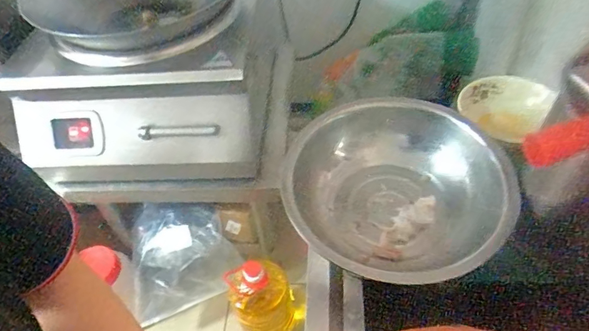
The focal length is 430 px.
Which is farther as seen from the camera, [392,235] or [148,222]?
[148,222]

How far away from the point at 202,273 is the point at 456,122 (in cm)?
97.2

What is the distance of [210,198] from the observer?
104.2 centimetres

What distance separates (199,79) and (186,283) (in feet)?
2.305

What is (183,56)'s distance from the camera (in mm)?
869

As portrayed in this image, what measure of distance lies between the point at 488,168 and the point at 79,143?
0.846m

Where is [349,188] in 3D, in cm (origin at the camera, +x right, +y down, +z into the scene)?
(7.7, 3.3, 60.0)

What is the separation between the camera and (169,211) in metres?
1.235

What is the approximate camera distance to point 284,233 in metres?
1.231

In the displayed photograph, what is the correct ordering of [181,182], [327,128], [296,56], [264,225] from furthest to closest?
1. [296,56]
2. [264,225]
3. [181,182]
4. [327,128]

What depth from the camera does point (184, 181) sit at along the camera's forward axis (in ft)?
3.289

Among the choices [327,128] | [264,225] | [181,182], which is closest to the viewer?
[327,128]

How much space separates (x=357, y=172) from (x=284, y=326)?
0.641 m

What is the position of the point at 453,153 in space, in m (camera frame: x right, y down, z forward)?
(0.202, -0.015, 0.546)

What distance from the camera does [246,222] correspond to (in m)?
1.249

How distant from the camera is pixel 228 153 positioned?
926mm

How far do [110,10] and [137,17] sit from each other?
0.098 metres

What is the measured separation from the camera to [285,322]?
1.090 meters

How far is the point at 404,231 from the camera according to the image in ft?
1.754

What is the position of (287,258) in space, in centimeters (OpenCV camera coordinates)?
(-2.2, 28.0, 128.4)

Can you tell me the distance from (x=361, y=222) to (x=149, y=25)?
0.912 meters

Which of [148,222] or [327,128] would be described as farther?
[148,222]

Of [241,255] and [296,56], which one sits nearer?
[241,255]
